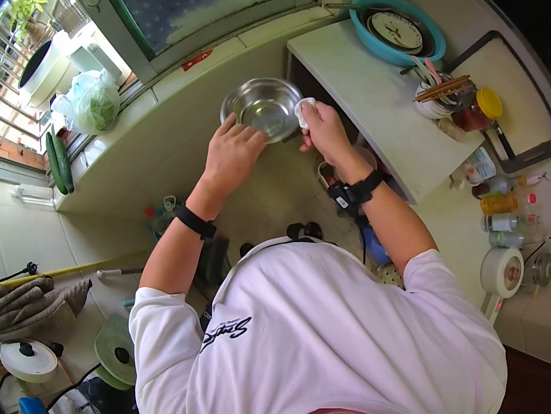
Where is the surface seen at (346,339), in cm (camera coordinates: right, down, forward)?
(7.3, 14.3, 22.9)

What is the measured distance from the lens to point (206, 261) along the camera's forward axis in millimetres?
1272

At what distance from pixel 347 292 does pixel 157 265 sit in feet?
0.912

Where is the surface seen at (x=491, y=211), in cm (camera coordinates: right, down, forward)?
(82.4, 0.9, 67.1)

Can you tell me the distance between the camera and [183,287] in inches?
14.27

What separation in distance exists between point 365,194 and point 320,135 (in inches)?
4.98

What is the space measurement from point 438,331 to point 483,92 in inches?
25.04

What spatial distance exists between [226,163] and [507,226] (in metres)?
0.888

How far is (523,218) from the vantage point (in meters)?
0.525

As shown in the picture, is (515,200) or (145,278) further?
(515,200)

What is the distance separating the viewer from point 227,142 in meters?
0.385

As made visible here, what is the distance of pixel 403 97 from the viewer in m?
0.584

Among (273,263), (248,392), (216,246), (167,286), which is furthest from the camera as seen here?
(216,246)

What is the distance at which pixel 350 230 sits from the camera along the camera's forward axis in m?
1.380

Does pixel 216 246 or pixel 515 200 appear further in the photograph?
pixel 216 246

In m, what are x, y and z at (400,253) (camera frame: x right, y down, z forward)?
(0.210, 0.078, 0.372)

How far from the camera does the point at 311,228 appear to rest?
1.375 m

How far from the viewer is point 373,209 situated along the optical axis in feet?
1.275

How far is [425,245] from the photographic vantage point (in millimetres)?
352

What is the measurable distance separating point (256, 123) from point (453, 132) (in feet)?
1.842

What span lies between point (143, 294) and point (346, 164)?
1.259ft

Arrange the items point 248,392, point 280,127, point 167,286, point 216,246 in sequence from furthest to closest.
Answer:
point 216,246
point 280,127
point 167,286
point 248,392

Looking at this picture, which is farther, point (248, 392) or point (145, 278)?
point (145, 278)
